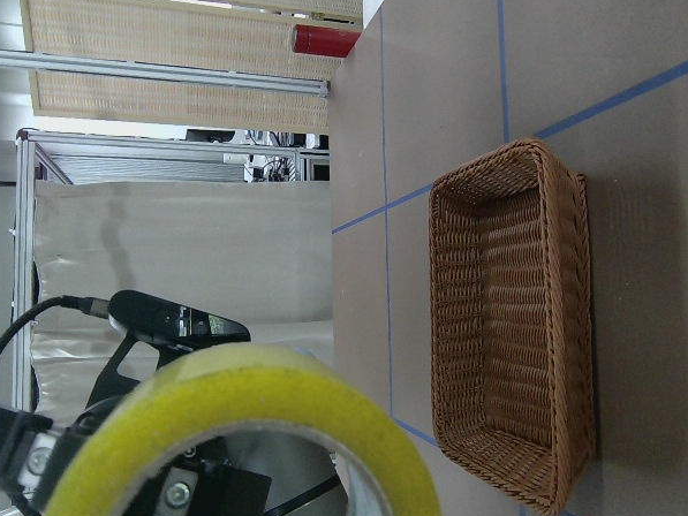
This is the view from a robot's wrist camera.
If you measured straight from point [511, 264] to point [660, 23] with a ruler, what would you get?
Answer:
28.1 centimetres
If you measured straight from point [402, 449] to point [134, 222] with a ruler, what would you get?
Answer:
184.1 centimetres
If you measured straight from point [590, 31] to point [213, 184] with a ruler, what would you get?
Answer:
157.3 centimetres
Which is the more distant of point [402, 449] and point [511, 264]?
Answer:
point [511, 264]
